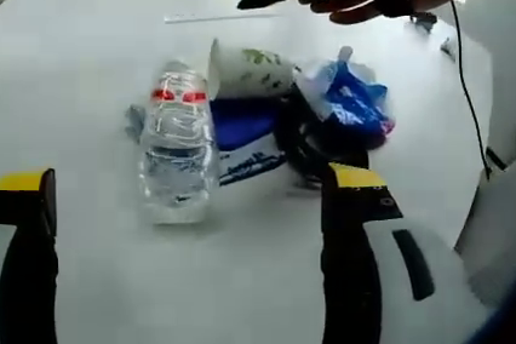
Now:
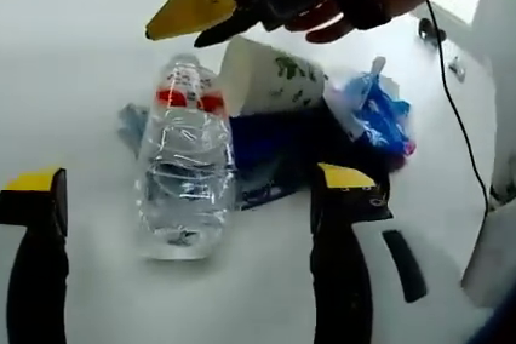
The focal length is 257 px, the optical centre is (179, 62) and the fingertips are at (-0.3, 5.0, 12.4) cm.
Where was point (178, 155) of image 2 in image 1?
[171, 139]
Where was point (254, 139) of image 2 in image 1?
[234, 120]
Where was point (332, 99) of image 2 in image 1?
[304, 87]
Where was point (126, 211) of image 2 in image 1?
[131, 190]
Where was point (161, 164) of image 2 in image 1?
[156, 144]
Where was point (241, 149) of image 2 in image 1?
[222, 129]
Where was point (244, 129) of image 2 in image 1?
[222, 110]
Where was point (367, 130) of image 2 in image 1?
[337, 111]
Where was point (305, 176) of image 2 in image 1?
[286, 154]
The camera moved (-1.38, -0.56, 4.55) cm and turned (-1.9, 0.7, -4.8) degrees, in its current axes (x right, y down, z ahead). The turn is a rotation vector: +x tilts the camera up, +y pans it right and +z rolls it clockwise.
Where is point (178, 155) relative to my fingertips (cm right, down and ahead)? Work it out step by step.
In image 1: (171, 139)
Lens distortion: too large to triangulate
Depth ≈ 13.2 cm
Right of the camera ≈ -0.1 cm
Down from the camera ≈ 5.0 cm
Offset = (right, down, depth) - fingertips = (-0.1, 5.0, 13.2) - (-0.3, 5.0, 12.4) = (0.2, 0.0, 0.8) cm
Between the fingers? maybe
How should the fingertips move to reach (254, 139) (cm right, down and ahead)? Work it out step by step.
In image 1: (234, 120)
Lens distortion: too large to triangulate
Depth ≈ 19.9 cm
Right of the camera ≈ 6.2 cm
Down from the camera ≈ 6.4 cm
Offset = (right, down, depth) - fingertips = (6.2, 6.4, 19.9) - (-0.3, 5.0, 12.4) = (6.5, 1.4, 7.5) cm
Between the fingers? no
